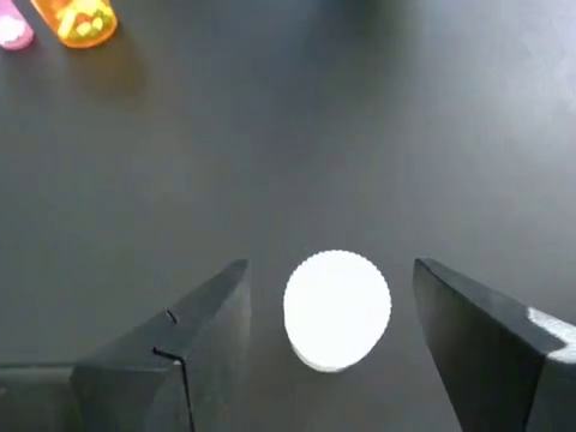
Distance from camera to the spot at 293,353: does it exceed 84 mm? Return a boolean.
True
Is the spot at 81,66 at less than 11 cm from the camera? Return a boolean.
False
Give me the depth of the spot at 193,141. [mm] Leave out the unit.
217
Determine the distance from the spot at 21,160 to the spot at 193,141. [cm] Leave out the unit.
9.3
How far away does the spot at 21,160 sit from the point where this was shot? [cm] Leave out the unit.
21.6
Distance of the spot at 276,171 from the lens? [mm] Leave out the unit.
206
